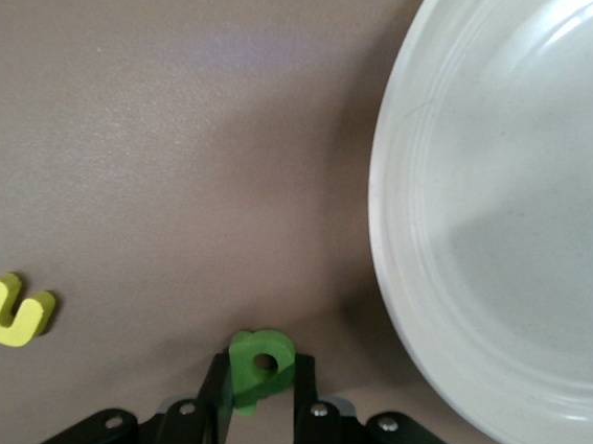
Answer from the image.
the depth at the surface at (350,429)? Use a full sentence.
The range from the camera to the surface at (350,429) is 4.5 inches.
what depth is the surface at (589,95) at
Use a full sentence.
The camera sees the surface at (589,95) at a depth of 5.1 inches.
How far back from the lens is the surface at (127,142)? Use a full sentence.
The surface at (127,142) has a depth from the camera of 5.5 inches.
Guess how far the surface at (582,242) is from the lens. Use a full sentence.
By my estimate, the surface at (582,242) is 5.5 inches from the camera.
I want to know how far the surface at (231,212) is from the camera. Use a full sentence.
The surface at (231,212) appears at a camera distance of 5.7 inches.
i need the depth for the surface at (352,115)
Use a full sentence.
From the viewpoint of this photo, the surface at (352,115) is 5.4 inches away.
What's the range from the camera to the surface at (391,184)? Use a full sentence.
In camera coordinates, the surface at (391,184) has a depth of 4.7 inches.
